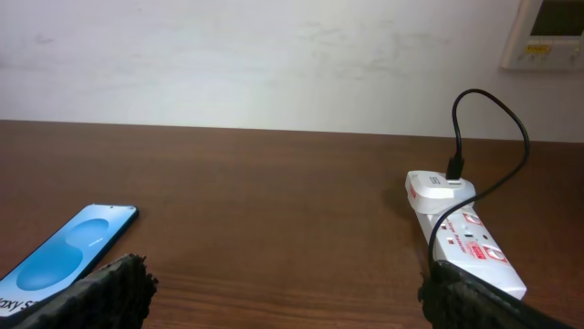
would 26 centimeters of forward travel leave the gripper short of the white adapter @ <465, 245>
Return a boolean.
False
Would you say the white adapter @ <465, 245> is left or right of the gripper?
Right
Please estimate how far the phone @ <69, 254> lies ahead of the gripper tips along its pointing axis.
170 millimeters
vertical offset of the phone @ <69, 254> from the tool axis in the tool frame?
Down by 147 millimeters
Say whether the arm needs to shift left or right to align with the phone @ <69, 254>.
Left
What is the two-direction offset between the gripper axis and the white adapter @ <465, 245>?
Right by 181 millimeters and down by 131 millimeters
